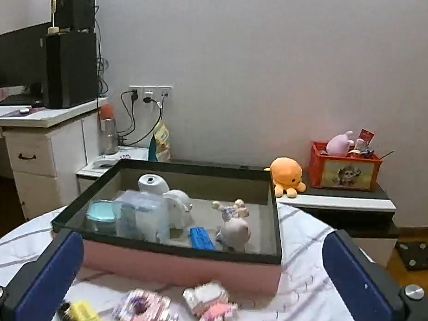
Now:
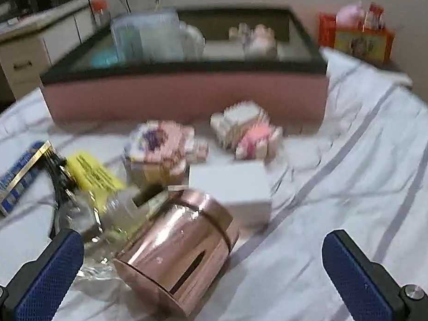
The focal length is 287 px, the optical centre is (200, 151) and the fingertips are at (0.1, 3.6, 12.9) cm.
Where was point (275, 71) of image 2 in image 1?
[239, 261]
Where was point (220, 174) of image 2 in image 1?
out of view
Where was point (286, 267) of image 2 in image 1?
out of view
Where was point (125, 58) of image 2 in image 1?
[122, 232]
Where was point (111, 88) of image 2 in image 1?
[109, 251]
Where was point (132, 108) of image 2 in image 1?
[125, 268]
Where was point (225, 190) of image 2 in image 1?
out of view
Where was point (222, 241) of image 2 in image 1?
out of view
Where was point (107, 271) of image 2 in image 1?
out of view
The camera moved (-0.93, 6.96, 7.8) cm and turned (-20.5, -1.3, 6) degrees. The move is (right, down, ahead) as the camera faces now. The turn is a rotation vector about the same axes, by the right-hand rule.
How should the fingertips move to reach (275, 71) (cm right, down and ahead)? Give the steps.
In image 1: (239, 261)
Lens distortion: too large to triangulate
Depth by eye ~ 22.3 cm
Right of the camera ~ 6.2 cm
Down from the camera ~ -6.5 cm
Offset = (right, down, depth) - fingertips = (6.2, -6.5, 22.3) - (0.1, 3.6, 12.9) = (6.1, -10.1, 9.4) cm
Between the fingers? no
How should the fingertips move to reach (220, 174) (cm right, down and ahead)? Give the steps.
In image 1: out of view, so can't triangulate
Depth by eye ~ 17.8 cm
Right of the camera = (x - centre x) * depth / focal length = (220 - 200) * 17.8 / 287 = 1.2 cm
Down from the camera = (y - centre y) * depth / focal length = (174 - 151) * 17.8 / 287 = 1.4 cm
Offset = (right, down, depth) - fingertips = (1.2, 1.4, 17.8) - (0.1, 3.6, 12.9) = (1.1, -2.2, 4.9) cm
Between the fingers? no
